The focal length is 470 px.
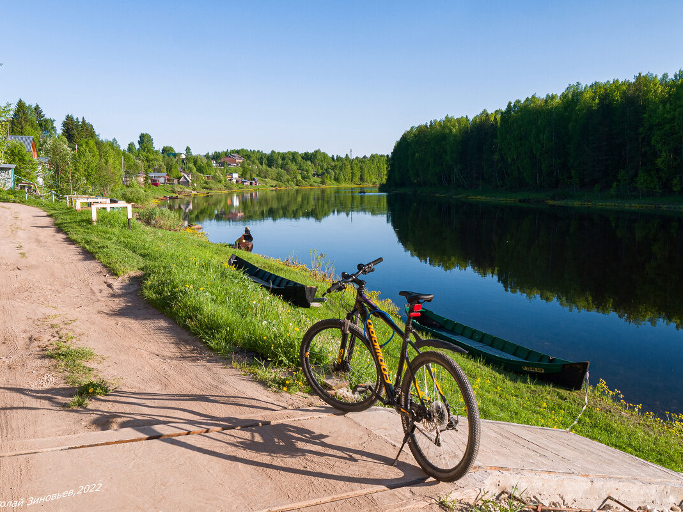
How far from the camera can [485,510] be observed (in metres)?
3.05

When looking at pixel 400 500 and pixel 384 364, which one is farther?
pixel 384 364

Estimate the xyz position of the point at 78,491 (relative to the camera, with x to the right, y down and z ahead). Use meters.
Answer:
(-1.71, 1.54, 3.08)

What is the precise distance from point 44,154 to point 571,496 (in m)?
55.8

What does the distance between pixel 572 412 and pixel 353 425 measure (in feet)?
22.9

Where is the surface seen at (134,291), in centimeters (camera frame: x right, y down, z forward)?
(-414, 71, 945)

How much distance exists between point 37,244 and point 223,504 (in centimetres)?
1458

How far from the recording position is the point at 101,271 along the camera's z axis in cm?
1116

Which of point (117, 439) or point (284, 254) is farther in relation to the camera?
point (284, 254)

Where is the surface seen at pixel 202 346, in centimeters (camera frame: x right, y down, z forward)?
(-188, 122, 635)

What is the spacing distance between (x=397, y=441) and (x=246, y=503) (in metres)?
1.38

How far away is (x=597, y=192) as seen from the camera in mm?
61553

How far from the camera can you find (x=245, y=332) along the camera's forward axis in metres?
6.25

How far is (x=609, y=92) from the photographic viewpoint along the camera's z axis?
61.5 metres

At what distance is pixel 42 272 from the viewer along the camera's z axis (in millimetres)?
10876

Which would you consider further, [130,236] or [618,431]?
[130,236]

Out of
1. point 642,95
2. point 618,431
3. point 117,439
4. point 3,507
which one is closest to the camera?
point 3,507

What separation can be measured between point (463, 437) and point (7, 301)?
8484mm

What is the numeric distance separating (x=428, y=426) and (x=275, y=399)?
175cm

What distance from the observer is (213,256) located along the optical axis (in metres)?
17.1

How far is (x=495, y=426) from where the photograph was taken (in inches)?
199

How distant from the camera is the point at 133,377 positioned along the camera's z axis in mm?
5251

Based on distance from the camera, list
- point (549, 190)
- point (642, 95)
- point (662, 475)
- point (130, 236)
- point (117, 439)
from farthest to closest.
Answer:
point (549, 190)
point (642, 95)
point (130, 236)
point (662, 475)
point (117, 439)
